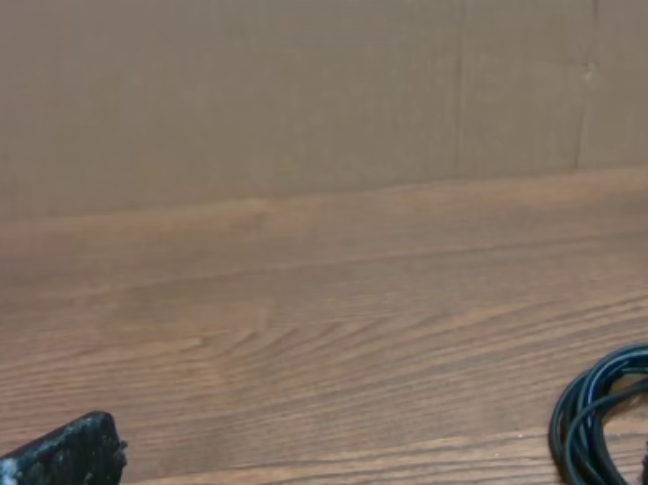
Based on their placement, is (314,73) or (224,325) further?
(314,73)

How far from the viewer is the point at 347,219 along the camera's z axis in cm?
56.1

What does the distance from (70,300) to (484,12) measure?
0.478 meters

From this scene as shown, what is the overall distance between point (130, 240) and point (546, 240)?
1.334ft

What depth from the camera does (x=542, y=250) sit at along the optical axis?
462 millimetres

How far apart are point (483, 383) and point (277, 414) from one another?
0.425 feet

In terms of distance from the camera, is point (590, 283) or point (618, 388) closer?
point (618, 388)

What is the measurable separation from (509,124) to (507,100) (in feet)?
0.094

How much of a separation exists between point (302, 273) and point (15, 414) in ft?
0.735

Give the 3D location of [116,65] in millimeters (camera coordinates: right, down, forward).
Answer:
(-205, -178, 571)

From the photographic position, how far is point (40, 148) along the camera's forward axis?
611 mm

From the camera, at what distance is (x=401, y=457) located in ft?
0.950

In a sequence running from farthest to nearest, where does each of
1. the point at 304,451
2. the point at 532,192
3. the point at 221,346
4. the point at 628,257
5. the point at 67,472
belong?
the point at 532,192, the point at 628,257, the point at 221,346, the point at 304,451, the point at 67,472

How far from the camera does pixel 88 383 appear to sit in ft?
1.242

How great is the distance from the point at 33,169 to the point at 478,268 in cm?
48.6

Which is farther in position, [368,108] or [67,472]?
[368,108]

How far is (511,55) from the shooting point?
56.4cm

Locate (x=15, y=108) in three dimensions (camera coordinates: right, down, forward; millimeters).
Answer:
(-312, -137, 592)

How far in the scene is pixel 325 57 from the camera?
566mm

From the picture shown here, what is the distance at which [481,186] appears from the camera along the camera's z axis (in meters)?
0.601

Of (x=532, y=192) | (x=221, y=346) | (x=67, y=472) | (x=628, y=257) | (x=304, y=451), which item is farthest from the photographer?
(x=532, y=192)

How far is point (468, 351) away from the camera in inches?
14.14

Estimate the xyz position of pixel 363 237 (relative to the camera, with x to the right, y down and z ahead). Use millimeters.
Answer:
(40, -5, 520)
